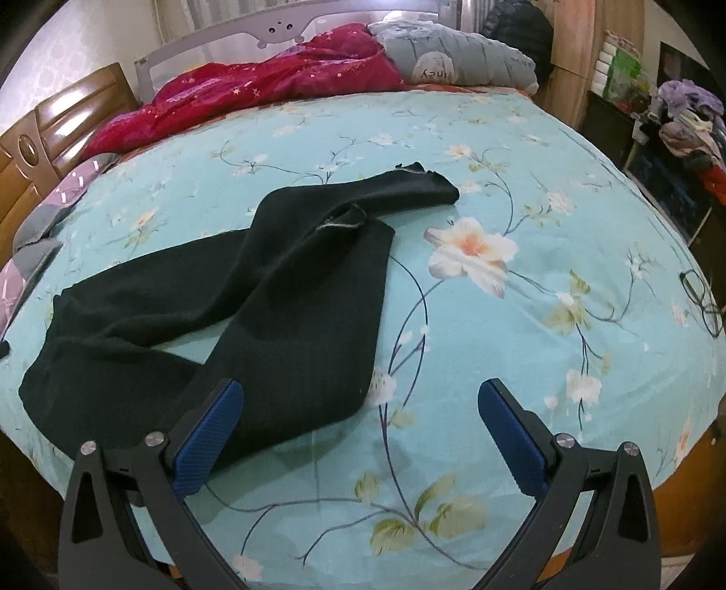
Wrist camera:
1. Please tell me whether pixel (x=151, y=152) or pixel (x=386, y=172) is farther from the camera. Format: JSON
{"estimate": "pixel (x=151, y=152)"}
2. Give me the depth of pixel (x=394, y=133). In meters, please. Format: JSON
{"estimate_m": 0.481}
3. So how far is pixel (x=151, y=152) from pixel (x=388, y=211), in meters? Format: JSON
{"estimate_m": 0.909}
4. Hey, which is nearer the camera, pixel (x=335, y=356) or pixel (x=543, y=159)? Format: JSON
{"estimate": "pixel (x=335, y=356)"}
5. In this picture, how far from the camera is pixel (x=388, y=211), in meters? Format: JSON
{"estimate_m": 0.308}
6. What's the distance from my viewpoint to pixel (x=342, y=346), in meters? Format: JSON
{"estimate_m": 0.210}
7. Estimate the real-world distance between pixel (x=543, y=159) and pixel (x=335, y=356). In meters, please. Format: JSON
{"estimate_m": 0.525}
